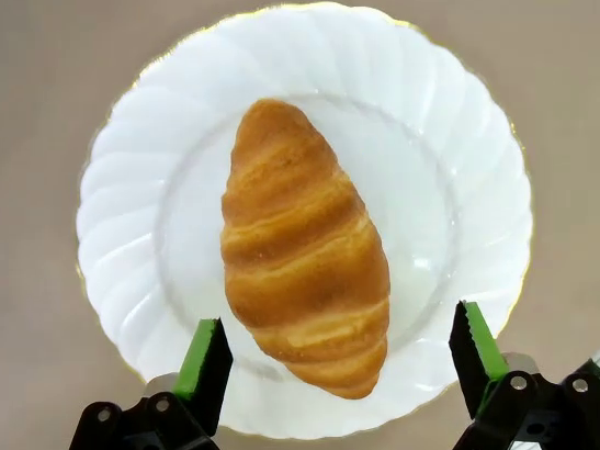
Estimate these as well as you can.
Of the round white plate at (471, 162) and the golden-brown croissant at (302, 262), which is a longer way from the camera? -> round white plate
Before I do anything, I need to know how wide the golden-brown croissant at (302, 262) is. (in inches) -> 2.6
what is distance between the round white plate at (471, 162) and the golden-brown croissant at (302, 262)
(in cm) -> 9.4
